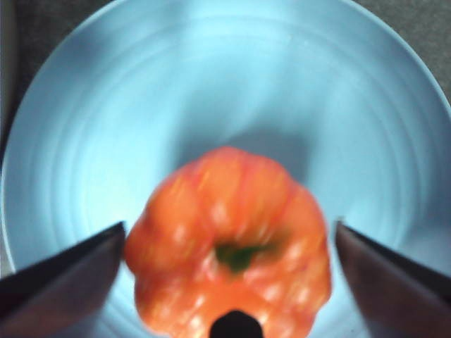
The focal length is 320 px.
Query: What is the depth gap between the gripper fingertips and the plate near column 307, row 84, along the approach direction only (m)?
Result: Roughly 0.041 m.
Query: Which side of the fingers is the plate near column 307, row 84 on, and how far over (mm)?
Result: Right: 37 mm.
